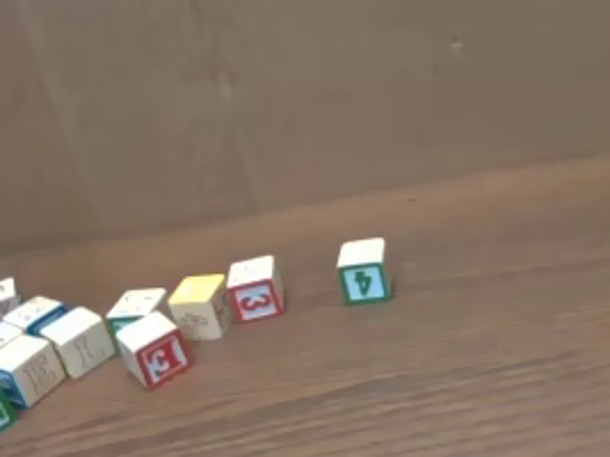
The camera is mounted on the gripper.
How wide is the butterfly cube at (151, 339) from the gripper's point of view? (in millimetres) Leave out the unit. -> 35
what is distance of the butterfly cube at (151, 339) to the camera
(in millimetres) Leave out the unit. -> 438
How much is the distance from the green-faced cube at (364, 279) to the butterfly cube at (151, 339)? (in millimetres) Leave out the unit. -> 134
